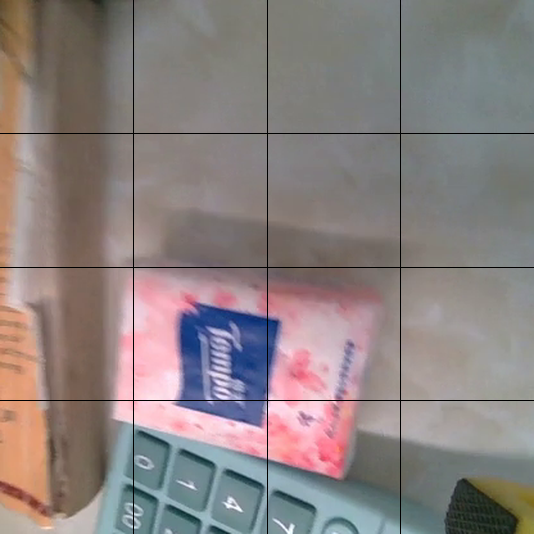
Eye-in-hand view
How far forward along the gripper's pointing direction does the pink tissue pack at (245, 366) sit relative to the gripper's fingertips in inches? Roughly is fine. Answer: 2 inches.
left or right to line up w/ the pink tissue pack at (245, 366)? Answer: Right.
